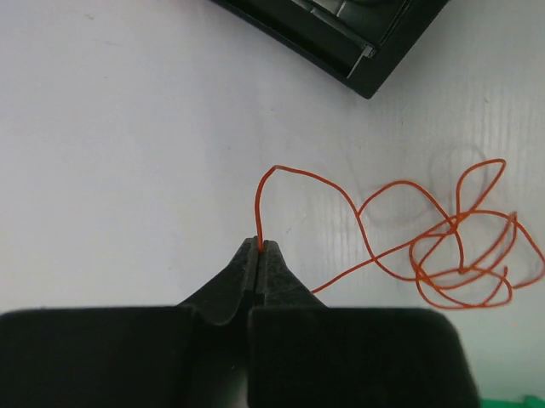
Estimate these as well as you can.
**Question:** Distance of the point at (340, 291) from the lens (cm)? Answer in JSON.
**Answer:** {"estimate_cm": 25.9}

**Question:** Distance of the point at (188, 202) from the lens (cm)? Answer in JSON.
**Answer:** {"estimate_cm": 26.3}

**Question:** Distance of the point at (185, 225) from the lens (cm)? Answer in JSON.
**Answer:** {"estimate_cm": 27.1}

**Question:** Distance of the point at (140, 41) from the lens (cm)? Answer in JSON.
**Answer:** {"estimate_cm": 22.9}

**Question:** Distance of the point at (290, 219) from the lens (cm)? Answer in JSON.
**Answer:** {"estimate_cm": 24.8}

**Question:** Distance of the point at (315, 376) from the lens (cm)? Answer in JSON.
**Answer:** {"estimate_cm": 3.0}

